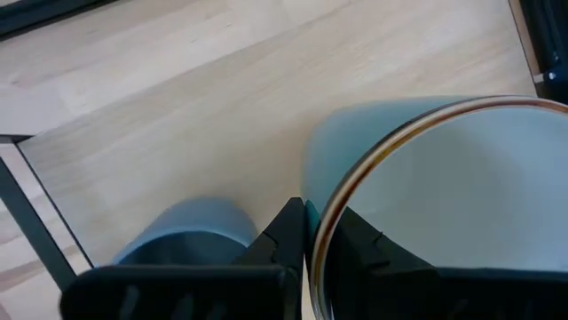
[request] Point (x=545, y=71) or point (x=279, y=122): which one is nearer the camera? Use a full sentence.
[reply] Measured from the camera, the closer of point (x=545, y=71) and point (x=279, y=122) is point (x=279, y=122).
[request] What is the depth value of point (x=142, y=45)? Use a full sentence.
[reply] Looking through the camera, point (x=142, y=45) is about 33 cm away.
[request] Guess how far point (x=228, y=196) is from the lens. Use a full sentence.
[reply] Seen from the camera, point (x=228, y=196) lies at a depth of 22 cm.
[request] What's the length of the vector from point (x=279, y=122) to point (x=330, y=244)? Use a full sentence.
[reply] The direct distance between point (x=279, y=122) and point (x=330, y=244) works out to 16 cm.
